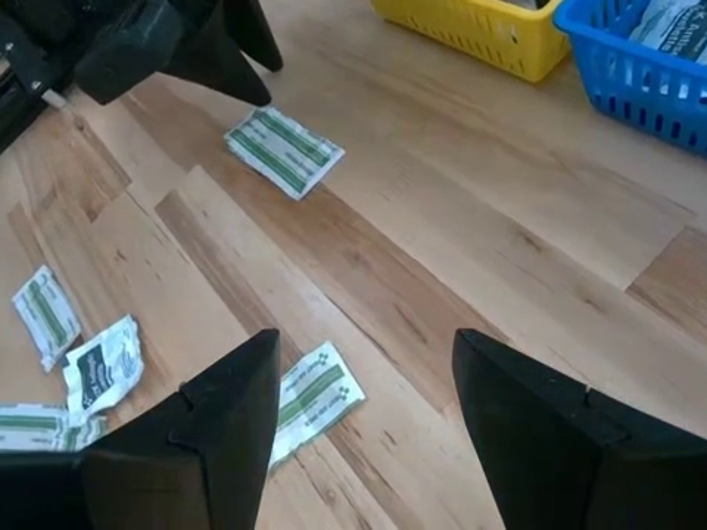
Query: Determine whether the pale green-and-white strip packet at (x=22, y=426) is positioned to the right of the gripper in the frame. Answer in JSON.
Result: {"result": false}
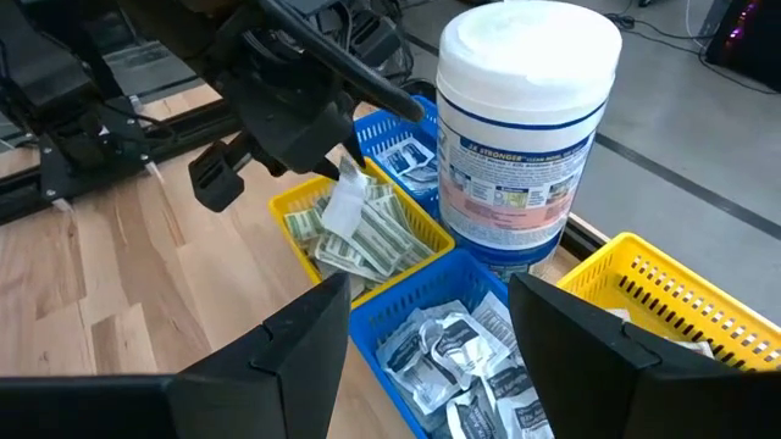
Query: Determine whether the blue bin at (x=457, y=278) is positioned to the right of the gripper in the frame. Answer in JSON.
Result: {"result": true}
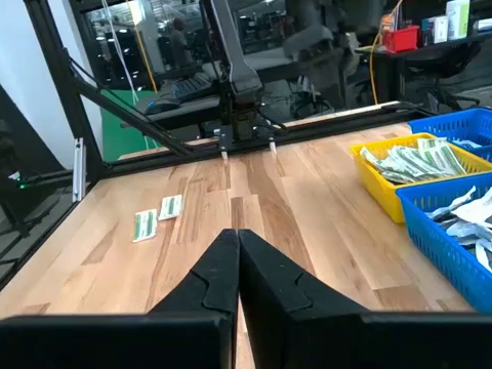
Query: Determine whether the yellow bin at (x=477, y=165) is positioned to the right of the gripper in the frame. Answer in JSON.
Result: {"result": true}
